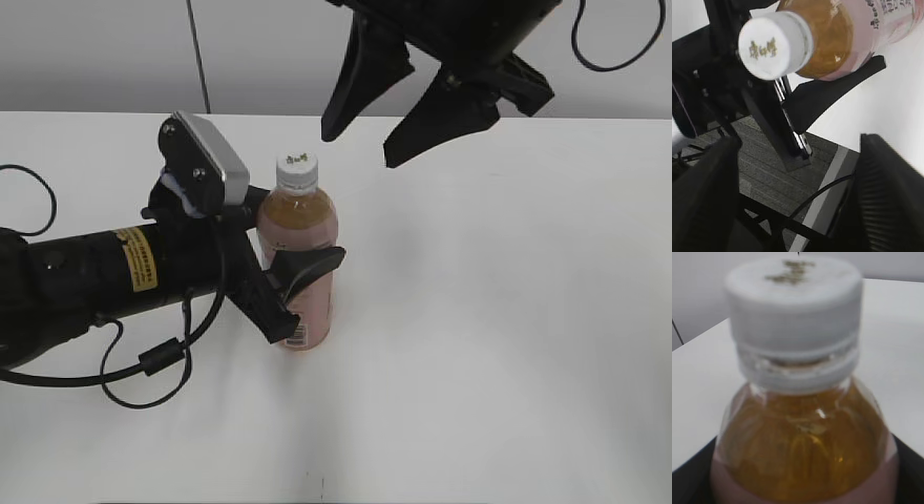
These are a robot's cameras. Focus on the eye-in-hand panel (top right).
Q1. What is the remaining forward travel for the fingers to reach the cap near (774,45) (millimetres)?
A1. ~56 millimetres

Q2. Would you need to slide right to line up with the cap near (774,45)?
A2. no

